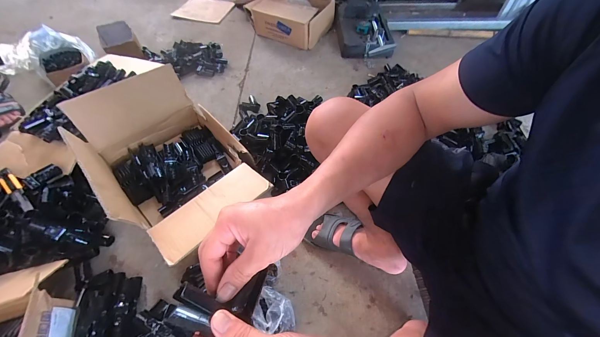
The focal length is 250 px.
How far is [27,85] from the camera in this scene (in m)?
1.245

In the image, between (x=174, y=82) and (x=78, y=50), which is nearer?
(x=174, y=82)

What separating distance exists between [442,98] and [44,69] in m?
1.692

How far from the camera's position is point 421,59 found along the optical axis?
131.2cm

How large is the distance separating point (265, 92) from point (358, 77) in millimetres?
428

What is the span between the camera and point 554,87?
220mm

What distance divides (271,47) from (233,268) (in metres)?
1.279

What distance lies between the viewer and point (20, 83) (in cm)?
124.4

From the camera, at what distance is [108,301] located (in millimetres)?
609

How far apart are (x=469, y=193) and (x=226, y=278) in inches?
16.14

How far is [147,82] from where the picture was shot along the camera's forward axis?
75.8cm

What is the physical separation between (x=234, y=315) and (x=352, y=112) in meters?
0.327

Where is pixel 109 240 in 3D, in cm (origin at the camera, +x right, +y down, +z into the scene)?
(-55.6, 21.1, 73.6)

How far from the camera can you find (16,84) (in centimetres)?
123.9

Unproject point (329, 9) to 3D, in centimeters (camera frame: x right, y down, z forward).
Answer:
(15.1, -80.3, 127.1)

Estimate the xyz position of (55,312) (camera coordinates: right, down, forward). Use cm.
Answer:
(-54.4, 32.1, 56.1)

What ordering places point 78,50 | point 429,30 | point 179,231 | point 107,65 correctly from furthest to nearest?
point 429,30 → point 78,50 → point 107,65 → point 179,231

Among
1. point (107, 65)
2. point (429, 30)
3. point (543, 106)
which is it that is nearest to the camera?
point (543, 106)

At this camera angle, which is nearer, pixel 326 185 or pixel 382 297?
pixel 326 185

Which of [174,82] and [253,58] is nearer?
[174,82]

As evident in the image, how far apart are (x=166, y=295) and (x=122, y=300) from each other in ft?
0.314

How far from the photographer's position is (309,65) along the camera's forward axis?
3.938 ft

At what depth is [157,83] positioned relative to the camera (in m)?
0.775
